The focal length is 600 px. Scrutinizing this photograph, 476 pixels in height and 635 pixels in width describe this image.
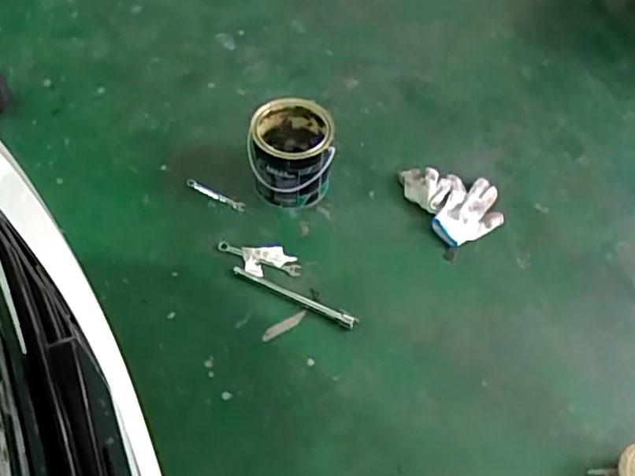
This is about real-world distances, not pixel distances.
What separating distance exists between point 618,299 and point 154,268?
0.885 meters

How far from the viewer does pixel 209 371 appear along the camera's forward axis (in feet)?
3.345

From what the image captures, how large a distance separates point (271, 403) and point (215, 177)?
0.466 m

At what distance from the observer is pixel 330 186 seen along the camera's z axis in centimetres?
123.5

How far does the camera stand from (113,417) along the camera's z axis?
0.479m

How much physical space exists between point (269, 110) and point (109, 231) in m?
0.374

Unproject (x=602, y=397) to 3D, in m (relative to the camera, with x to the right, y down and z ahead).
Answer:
(0.498, 0.279, 1.056)

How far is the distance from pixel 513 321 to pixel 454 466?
290 millimetres

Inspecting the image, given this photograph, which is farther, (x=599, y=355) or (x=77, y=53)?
(x=77, y=53)

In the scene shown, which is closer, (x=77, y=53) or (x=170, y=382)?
(x=170, y=382)

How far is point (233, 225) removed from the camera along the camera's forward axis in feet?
3.917

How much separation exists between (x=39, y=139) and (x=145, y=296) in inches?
15.10

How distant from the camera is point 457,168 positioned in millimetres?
1372

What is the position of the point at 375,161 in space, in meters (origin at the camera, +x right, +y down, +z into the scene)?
(0.129, -0.171, 1.344)

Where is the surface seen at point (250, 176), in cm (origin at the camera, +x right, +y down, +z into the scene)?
(-13.5, -12.2, 120.7)

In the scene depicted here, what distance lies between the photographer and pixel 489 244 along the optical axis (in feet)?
4.007

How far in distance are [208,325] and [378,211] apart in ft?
1.378

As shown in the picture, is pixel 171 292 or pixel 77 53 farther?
pixel 77 53

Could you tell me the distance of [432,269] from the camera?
1181 mm

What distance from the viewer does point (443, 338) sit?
3.556 feet

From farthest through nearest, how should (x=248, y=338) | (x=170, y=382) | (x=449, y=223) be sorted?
1. (x=449, y=223)
2. (x=248, y=338)
3. (x=170, y=382)

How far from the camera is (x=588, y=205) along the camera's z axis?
1.319 m

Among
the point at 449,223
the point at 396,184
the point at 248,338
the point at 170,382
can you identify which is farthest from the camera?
the point at 396,184
